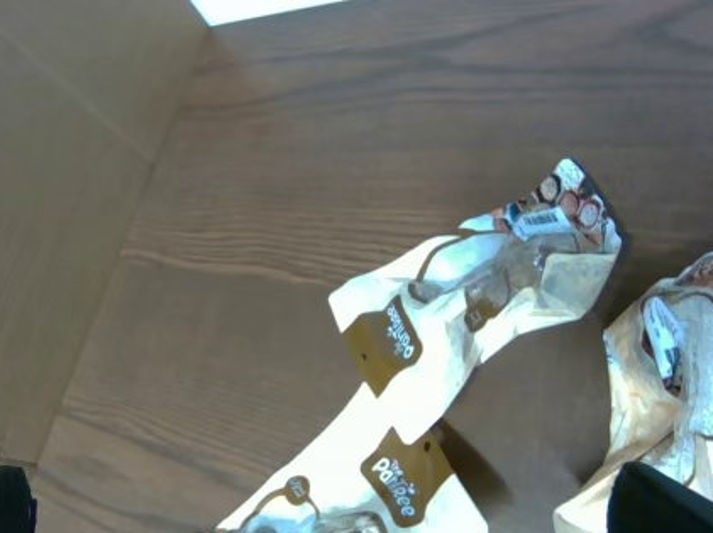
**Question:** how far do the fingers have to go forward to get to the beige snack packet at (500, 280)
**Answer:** Looks like 29.8 cm.

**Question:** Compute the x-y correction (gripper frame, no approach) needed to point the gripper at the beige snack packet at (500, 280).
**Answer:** It's 15.2 cm to the right and 8.8 cm down.

